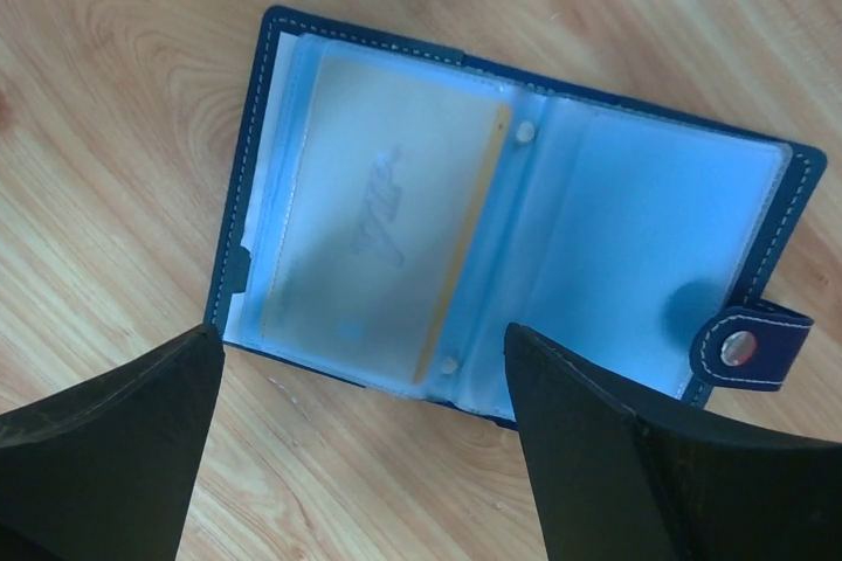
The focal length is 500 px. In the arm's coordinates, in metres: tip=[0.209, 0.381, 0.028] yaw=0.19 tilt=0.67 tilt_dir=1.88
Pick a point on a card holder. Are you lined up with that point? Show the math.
Card holder: at (476, 199)
Where the gripper would land if it went straight down: (348, 326)
Error right in the image ≈ 0.038 m
Error up in the image ≈ 0.040 m
Image right, in the arm's axes = (cos(yaw), sin(yaw)) = (cos(0.19), sin(0.19)) = (0.982, 0.189)
Image up, in the arm's axes = (-sin(yaw), cos(yaw)) = (-0.189, 0.982)
Move = error right × image right + error up × image up = 0.038 × (0.982, 0.189) + 0.040 × (-0.189, 0.982) = (0.030, 0.046) m
Goal = tip + move = (0.209, 0.381) + (0.030, 0.046) = (0.239, 0.427) m
Length of the move = √(0.030² + 0.046²) = 0.055 m
Lined up (within 0.02 m)? 0.055 ≥ 0.02, so no
